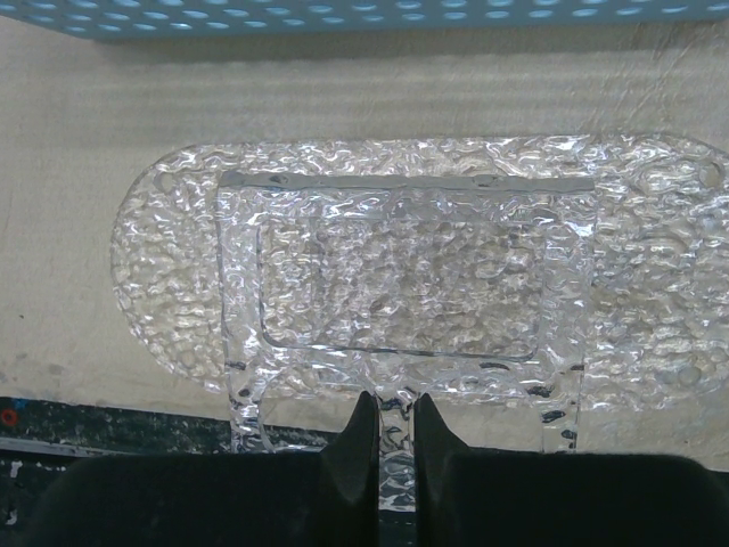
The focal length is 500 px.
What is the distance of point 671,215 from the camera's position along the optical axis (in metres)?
0.190

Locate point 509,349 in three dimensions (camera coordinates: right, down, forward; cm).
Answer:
(6.4, 3.3, 21.4)

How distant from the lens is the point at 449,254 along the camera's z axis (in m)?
0.208

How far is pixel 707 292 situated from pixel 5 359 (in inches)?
13.45

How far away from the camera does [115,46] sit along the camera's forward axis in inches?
8.90

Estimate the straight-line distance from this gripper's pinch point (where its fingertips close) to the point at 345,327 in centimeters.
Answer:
8.3

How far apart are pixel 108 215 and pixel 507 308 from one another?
19.0 cm

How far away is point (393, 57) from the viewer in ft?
0.662

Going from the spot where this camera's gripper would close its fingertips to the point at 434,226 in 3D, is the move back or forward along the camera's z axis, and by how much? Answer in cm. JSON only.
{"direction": "forward", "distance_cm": 6.2}

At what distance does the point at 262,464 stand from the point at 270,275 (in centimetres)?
19.6

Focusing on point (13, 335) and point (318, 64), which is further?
point (13, 335)

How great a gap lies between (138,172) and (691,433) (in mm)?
276

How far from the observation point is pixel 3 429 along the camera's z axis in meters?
0.286

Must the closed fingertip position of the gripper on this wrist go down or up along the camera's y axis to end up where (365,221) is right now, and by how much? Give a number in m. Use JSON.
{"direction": "up", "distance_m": 0.060}

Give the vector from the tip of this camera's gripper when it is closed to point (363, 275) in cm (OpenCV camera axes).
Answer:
(-1.0, -3.7, 7.2)

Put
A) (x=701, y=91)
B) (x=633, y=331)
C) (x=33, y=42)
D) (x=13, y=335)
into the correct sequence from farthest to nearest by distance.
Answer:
(x=13, y=335)
(x=33, y=42)
(x=633, y=331)
(x=701, y=91)

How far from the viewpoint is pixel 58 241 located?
0.252m

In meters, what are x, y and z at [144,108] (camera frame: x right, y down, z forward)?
(-0.098, -0.073, 0.229)

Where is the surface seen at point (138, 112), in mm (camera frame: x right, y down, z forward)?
(-100, -72, 230)

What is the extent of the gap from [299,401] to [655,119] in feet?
0.652

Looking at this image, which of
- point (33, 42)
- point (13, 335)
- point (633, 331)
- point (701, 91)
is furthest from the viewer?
point (13, 335)

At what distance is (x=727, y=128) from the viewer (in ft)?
0.589

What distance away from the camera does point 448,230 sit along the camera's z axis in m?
0.207

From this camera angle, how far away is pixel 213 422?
25.5 cm

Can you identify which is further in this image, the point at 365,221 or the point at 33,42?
the point at 33,42

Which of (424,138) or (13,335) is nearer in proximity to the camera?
(424,138)

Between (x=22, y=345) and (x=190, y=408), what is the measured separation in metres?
0.095
